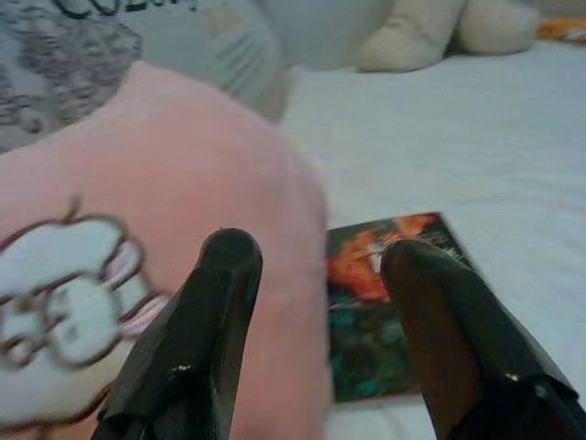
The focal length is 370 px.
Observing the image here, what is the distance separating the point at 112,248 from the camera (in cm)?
16.8

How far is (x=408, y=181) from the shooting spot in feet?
1.687

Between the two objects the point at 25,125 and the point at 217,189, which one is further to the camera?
the point at 25,125

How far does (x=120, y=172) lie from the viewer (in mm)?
204

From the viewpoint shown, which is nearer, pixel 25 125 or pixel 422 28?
pixel 25 125

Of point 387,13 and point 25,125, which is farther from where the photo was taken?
point 387,13

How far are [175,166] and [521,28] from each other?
3.523 feet

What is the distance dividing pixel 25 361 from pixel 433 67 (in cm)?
105.5

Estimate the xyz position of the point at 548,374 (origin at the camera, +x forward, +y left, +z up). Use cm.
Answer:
(5.9, -4.0, -2.4)

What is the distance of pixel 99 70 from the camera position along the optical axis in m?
0.361

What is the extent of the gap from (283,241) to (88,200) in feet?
0.396

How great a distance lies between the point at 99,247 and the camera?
0.165 m

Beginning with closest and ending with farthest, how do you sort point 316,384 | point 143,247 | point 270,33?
point 143,247 → point 316,384 → point 270,33

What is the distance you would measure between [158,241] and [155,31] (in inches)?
14.79

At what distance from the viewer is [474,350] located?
61mm

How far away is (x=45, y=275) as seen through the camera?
14.7 cm

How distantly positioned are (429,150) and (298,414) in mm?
490

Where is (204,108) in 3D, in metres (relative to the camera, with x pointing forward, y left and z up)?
(0.303, 0.075, 0.091)

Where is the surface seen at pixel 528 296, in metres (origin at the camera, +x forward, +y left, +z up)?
(0.324, -0.202, -0.065)

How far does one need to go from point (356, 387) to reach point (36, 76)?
1.135 ft

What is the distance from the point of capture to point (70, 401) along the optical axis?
0.132m

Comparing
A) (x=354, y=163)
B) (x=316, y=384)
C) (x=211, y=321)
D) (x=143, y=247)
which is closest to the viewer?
(x=211, y=321)

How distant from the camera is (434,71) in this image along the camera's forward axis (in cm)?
92.5
